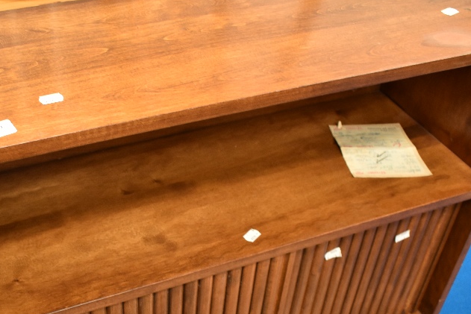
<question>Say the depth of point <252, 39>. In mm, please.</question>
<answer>Roughly 1299 millimeters from the viewpoint.</answer>
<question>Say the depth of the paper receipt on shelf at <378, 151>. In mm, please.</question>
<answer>Roughly 1505 millimeters from the viewpoint.</answer>
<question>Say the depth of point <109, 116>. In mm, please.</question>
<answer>Roughly 1169 millimeters from the viewpoint.</answer>
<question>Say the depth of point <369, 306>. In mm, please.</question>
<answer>Roughly 1599 millimeters from the viewpoint.</answer>
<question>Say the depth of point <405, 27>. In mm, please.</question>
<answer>Roughly 1331 millimeters from the viewpoint.</answer>
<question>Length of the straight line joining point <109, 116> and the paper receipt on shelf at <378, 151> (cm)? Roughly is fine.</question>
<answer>The distance is about 51 centimeters.</answer>
